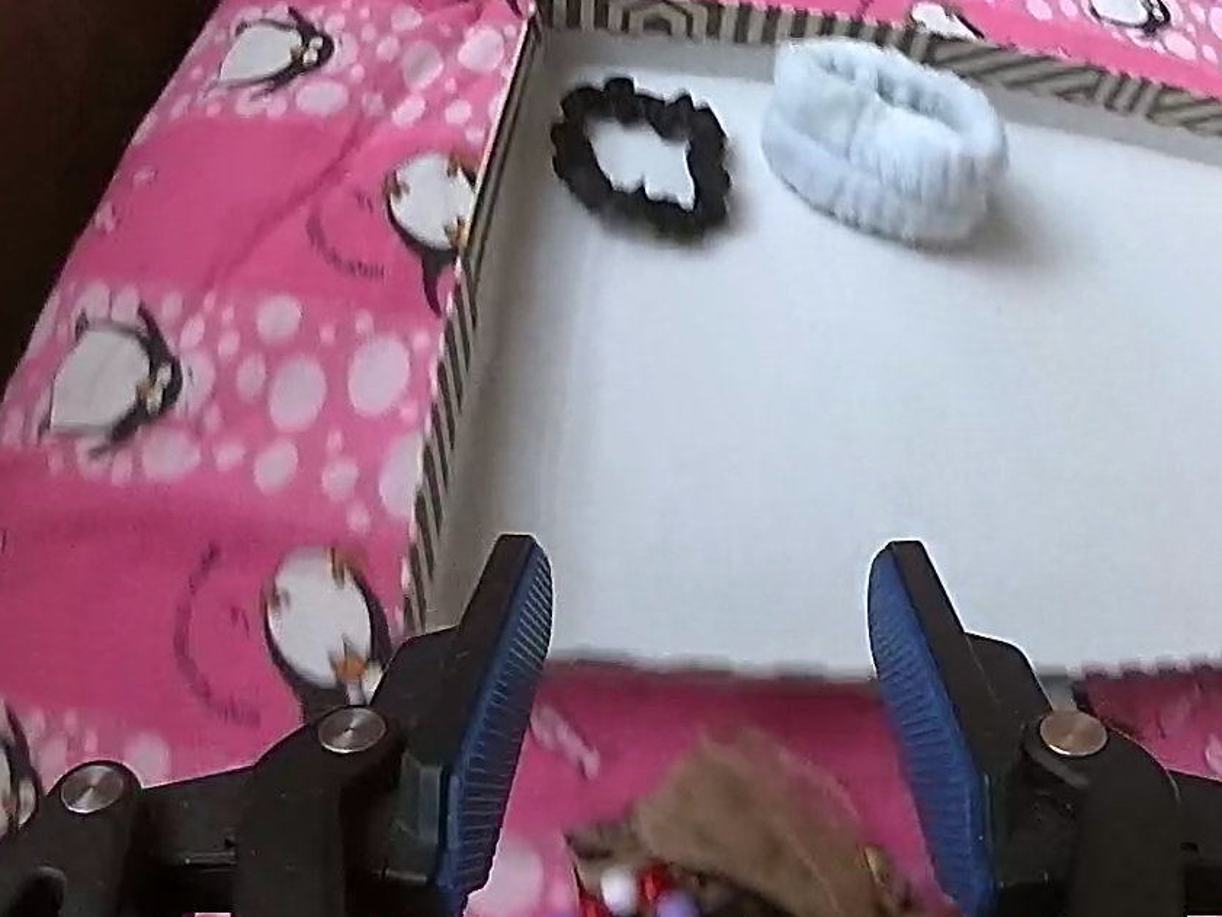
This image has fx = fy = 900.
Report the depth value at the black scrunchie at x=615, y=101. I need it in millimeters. 302
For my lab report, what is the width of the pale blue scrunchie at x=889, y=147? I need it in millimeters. 78
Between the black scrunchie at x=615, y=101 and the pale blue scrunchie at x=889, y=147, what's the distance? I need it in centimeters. 9.7
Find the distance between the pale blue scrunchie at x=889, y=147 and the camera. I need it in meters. 0.271
